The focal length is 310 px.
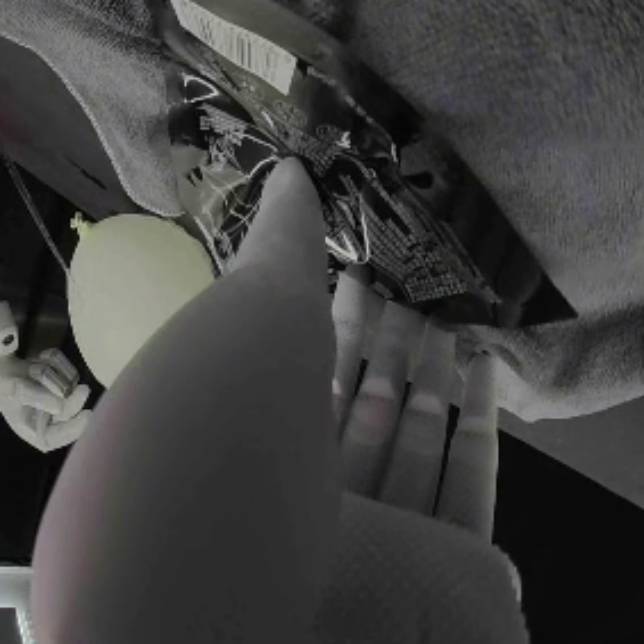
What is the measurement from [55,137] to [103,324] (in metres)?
0.155

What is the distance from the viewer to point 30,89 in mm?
127

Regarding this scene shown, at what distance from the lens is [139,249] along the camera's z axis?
0.236m

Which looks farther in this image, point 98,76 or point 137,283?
point 137,283

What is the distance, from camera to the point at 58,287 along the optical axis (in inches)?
34.85

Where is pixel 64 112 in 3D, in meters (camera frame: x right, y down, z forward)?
(-0.170, -0.121, 0.145)

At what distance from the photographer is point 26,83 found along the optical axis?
0.390ft

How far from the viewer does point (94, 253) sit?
0.219 m

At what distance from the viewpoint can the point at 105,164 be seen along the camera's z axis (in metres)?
0.215

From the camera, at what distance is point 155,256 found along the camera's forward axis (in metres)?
0.244

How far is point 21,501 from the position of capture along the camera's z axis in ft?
3.073

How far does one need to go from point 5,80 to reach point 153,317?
204 mm

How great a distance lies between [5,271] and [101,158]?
102.5 centimetres

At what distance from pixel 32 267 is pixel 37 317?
0.170 meters

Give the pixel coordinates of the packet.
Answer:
(319,158)

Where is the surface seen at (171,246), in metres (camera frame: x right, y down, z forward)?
(-0.136, -0.057, 0.257)
